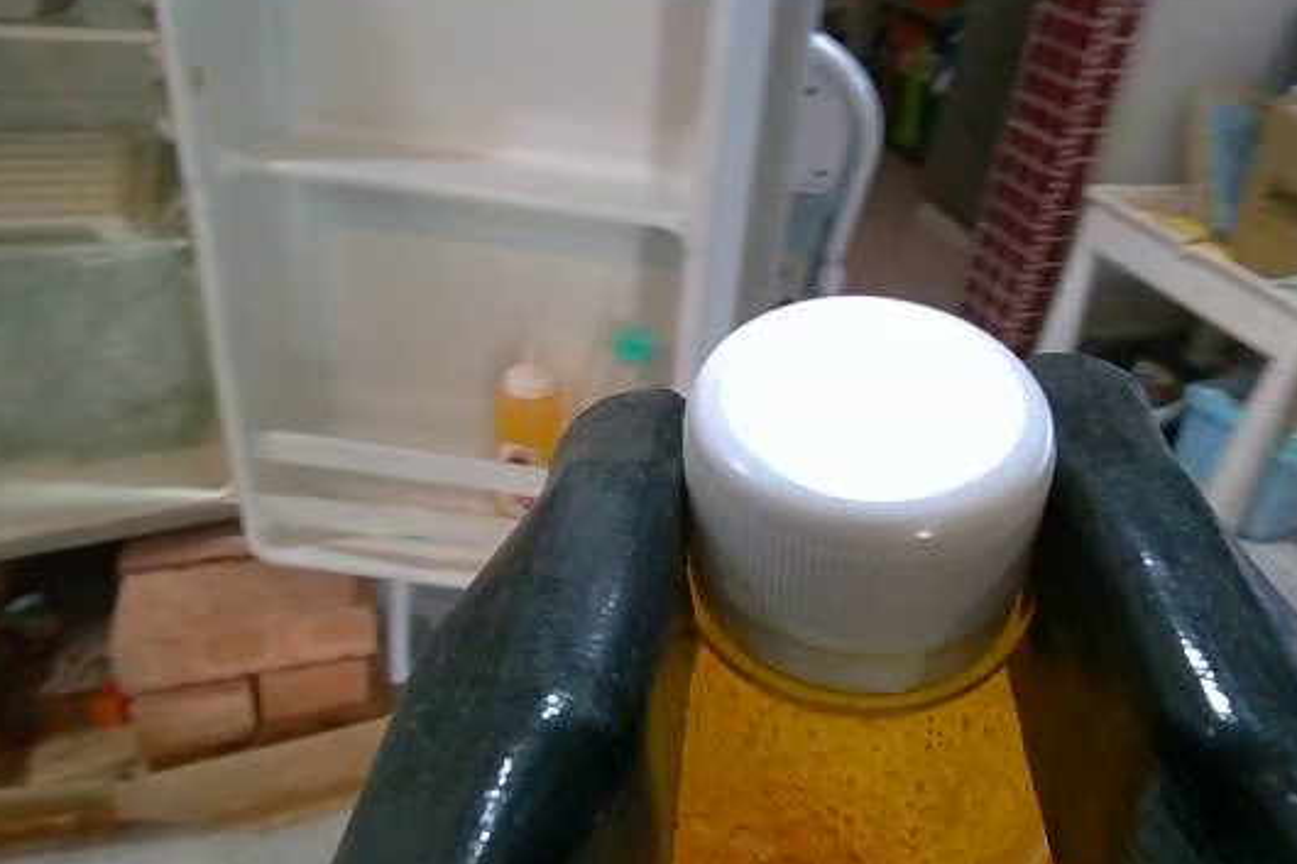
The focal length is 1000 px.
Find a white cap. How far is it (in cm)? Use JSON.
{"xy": [869, 439], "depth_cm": 7.1}
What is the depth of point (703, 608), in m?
0.08
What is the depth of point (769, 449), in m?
0.07
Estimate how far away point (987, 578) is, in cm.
7.0
